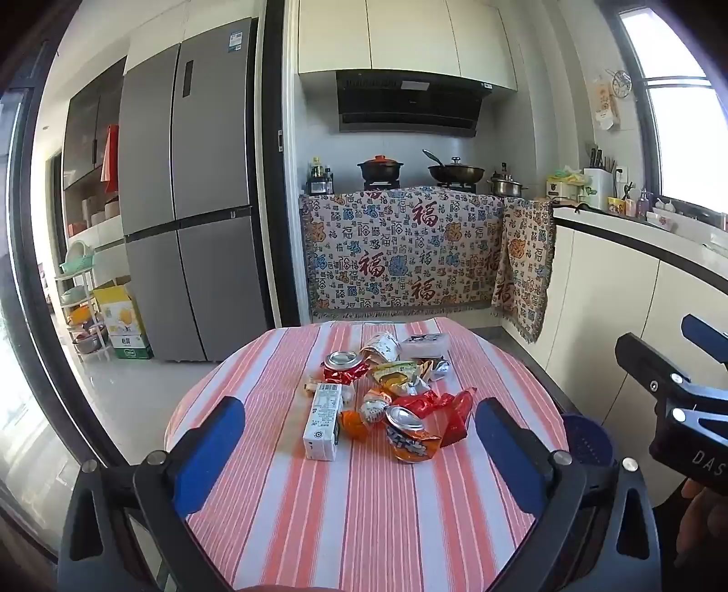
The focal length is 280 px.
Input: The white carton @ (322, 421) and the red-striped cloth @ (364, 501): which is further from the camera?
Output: The white carton is the farther one.
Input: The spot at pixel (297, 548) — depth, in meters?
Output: Depth: 0.221 m.
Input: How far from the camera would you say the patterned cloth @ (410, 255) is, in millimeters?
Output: About 1240 mm from the camera.
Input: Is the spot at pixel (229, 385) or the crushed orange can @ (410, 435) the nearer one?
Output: Pretty sure it's the crushed orange can @ (410, 435).
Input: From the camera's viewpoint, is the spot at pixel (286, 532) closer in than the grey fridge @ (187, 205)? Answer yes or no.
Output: yes
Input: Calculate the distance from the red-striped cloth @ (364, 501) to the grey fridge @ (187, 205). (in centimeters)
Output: Approximately 133.4 cm.
